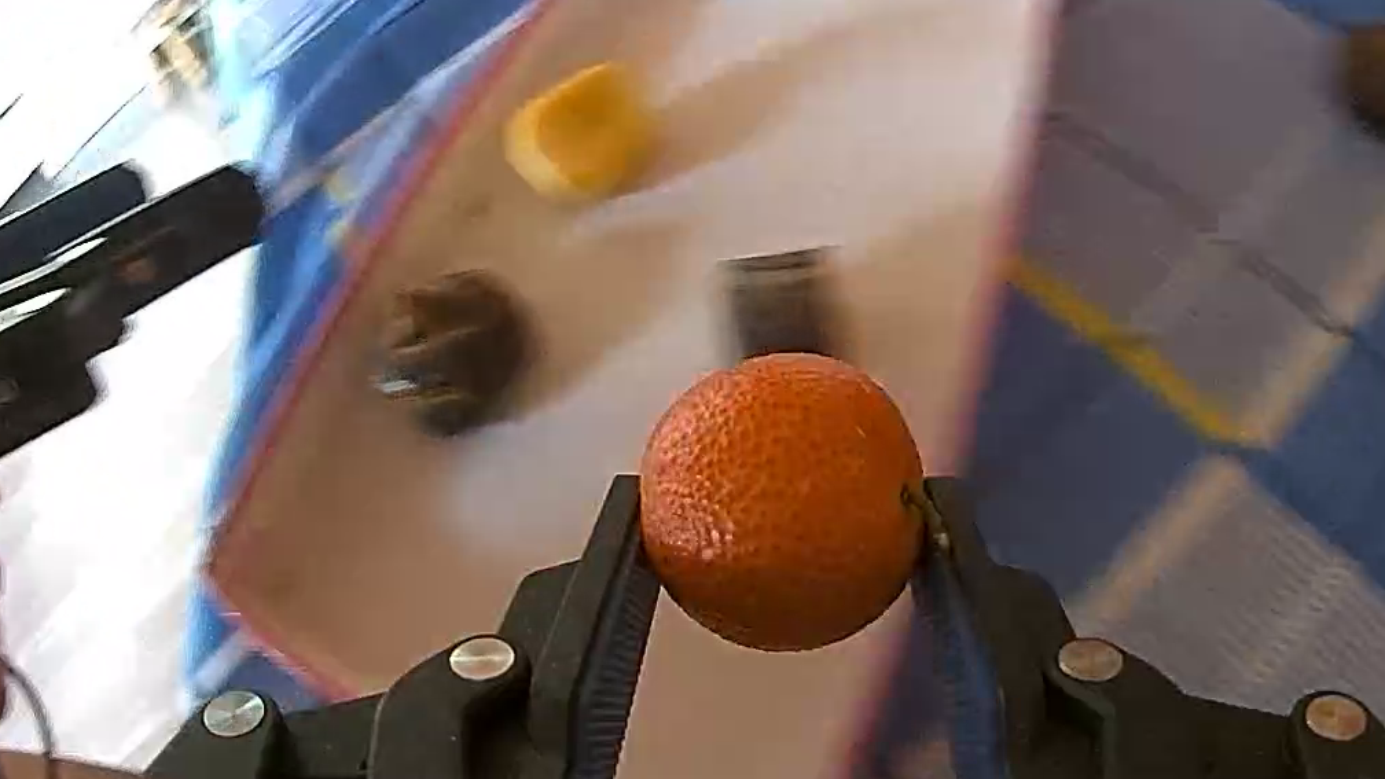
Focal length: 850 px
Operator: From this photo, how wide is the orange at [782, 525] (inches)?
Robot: Just about 1.3 inches.
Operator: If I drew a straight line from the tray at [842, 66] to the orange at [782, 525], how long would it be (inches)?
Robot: It comes to 8.1 inches.
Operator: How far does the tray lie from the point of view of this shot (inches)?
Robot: Close to 10.8 inches.
